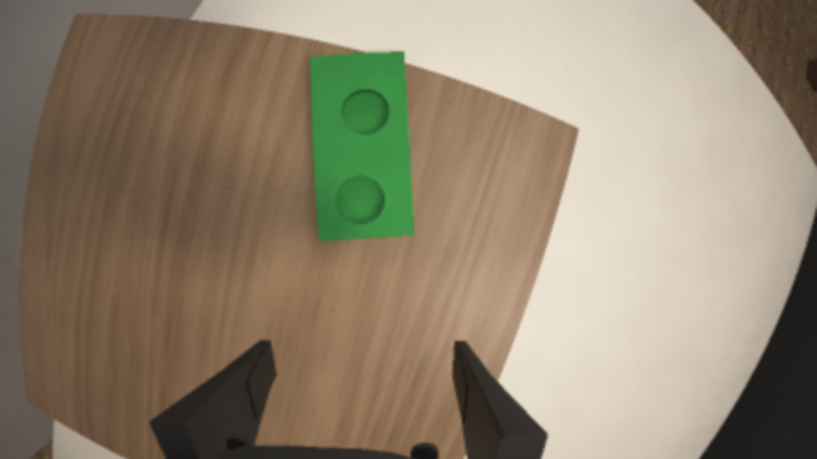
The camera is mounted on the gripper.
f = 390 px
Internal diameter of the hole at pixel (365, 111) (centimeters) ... 2.7
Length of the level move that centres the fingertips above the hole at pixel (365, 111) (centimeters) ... 10.4
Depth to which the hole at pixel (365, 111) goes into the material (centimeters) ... 0.8
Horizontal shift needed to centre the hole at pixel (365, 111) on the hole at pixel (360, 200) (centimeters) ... 5.1
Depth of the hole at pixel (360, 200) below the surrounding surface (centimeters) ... 0.8
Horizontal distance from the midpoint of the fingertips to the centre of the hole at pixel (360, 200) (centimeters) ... 5.3
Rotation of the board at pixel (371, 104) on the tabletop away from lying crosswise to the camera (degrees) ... 87
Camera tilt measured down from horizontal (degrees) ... 83
